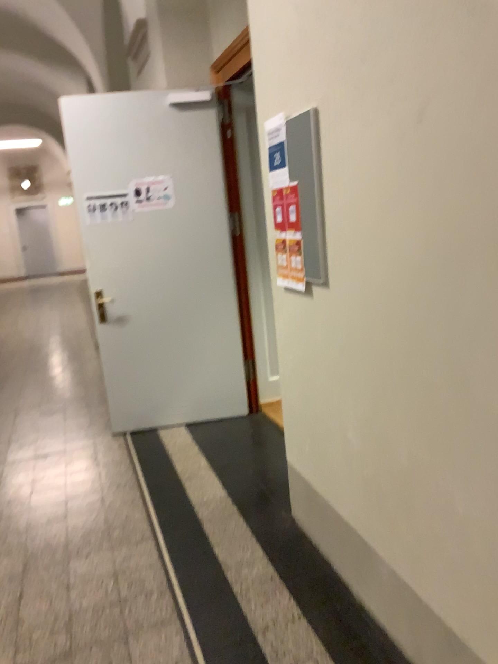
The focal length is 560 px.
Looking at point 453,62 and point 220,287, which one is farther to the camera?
point 220,287

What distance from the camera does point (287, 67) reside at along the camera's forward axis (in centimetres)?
206

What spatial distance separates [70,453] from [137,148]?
211 cm

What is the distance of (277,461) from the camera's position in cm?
330

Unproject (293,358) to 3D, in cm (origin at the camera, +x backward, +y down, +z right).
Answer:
(-253, 15, 21)

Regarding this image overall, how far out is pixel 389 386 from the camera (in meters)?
1.73

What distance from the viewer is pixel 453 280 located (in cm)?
135

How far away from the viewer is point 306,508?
2537 millimetres

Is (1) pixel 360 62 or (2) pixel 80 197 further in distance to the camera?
(2) pixel 80 197

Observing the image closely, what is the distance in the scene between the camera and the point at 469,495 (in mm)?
1428

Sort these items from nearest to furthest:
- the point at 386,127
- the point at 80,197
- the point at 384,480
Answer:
the point at 386,127 → the point at 384,480 → the point at 80,197

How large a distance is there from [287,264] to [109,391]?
7.23 feet

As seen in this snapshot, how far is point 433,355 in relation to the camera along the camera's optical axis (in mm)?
1478

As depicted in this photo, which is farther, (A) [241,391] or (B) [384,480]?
(A) [241,391]

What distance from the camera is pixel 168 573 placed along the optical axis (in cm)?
238

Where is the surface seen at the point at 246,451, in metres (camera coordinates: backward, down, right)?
(-3.54, 0.81, -0.01)

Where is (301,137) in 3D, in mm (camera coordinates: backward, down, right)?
(-2059, -694, 197)

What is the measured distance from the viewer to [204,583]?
229cm

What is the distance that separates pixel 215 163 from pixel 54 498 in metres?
2.37

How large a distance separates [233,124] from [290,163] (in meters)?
1.91

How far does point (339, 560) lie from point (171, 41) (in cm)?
362

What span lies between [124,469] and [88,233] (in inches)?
63.6

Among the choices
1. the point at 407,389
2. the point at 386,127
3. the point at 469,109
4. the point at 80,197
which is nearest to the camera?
the point at 469,109
